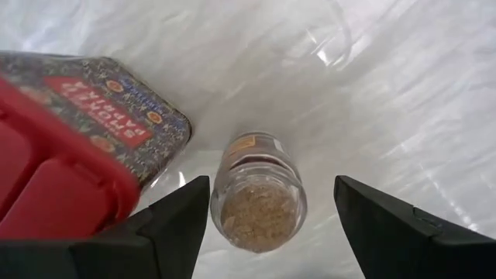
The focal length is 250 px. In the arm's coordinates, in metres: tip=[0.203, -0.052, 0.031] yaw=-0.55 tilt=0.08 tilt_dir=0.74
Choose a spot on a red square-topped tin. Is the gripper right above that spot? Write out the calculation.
Red square-topped tin: at (94, 134)
Where the gripper would land: (273, 185)
Error right in the image ≈ -0.059 m
Error up in the image ≈ 0.029 m
Image right, in the arm's axes = (cos(yaw), sin(yaw)) = (cos(-0.55), sin(-0.55)) = (0.853, -0.523)
Image up, in the arm's axes = (-sin(yaw), cos(yaw)) = (0.523, 0.853)
Move = error right × image right + error up × image up = -0.059 × (0.853, -0.523) + 0.029 × (0.523, 0.853) = (-0.035, 0.056) m
Goal = tip + move = (0.203, -0.052) + (-0.035, 0.056) = (0.168, 0.004) m
Length of the move = √((-0.035)² + 0.056²) = 0.066 m
Lined up (within 0.02 m)? 0.066 ≥ 0.02, so no
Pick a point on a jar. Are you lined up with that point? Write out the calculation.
Jar: at (259, 198)
Where the gripper would land: (273, 185)
Error right in the image ≈ -0.007 m
Error up in the image ≈ 0.003 m
Image right, in the arm's axes = (cos(yaw), sin(yaw)) = (cos(-0.55), sin(-0.55)) = (0.853, -0.523)
Image up, in the arm's axes = (-sin(yaw), cos(yaw)) = (0.523, 0.853)
Move = error right × image right + error up × image up = -0.007 × (0.853, -0.523) + 0.003 × (0.523, 0.853) = (-0.004, 0.006) m
Goal = tip + move = (0.203, -0.052) + (-0.004, 0.006) = (0.199, -0.046) m
Length of the move = √((-0.004)² + 0.006²) = 0.007 m
Lined up (within 0.02 m)? 0.007 < 0.02, so yes
